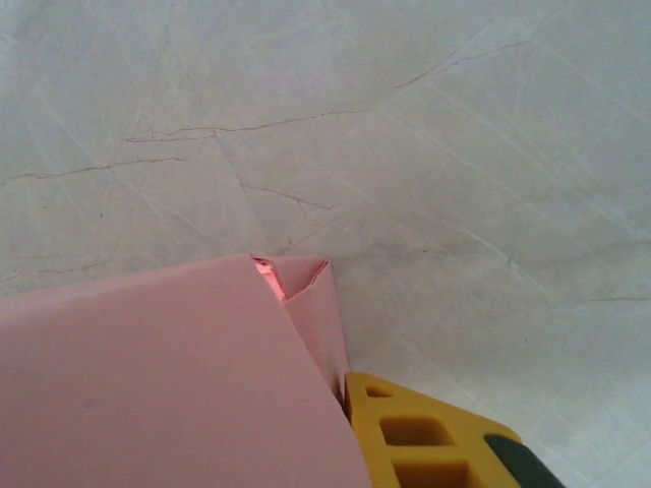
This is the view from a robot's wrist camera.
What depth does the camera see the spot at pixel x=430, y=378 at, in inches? Around 4.3in.
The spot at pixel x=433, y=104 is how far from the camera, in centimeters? Around 10.2cm.
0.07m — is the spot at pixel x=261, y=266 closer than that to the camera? No.
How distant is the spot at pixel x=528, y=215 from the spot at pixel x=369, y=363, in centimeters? Around 5.8cm.
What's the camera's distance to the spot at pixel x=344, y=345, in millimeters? Around 112mm.
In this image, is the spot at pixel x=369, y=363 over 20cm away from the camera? No.
